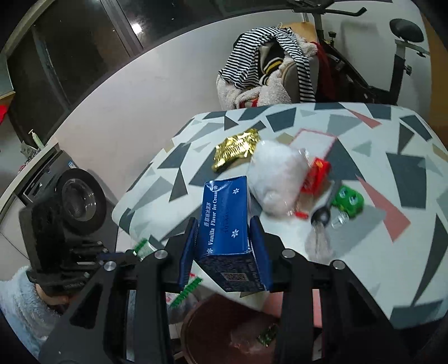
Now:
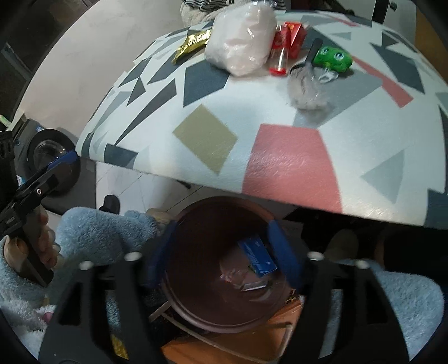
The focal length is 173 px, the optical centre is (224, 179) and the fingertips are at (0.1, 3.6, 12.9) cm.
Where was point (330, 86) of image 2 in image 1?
[339, 232]
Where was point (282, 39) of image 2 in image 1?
[310, 183]
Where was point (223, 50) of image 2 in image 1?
[260, 194]
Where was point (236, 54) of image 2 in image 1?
[271, 201]
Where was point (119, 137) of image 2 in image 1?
[165, 236]
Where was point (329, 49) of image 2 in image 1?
[346, 191]
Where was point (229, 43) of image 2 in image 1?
[266, 189]
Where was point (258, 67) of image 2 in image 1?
[287, 210]
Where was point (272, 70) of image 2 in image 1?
[298, 213]
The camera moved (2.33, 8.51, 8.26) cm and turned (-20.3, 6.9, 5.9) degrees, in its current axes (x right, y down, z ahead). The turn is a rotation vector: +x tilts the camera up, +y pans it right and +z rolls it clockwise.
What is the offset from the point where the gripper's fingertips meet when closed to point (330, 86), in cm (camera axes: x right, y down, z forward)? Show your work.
Match in image 1: (339, 232)
Lens distortion: too large to triangulate
Depth ≈ 14.5 cm
Right of the camera ≈ 11.8 cm
Down from the camera ≈ -10.3 cm
Offset = (right, down, depth) − fingertips = (11.8, -10.3, 14.5) − (0.1, 3.6, 12.9) = (11.7, -13.9, 1.6) cm
Would the fingertips close on that exact spot? no
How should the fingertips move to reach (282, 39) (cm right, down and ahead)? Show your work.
Match in image 1: (310, 183)
Lens distortion: too large to triangulate
Depth ≈ 15.6 cm
Right of the camera ≈ 7.4 cm
Down from the camera ≈ -17.8 cm
Offset = (right, down, depth) − fingertips = (7.4, -17.8, 15.6) − (0.1, 3.6, 12.9) = (7.3, -21.4, 2.7) cm
Would the fingertips close on that exact spot? no
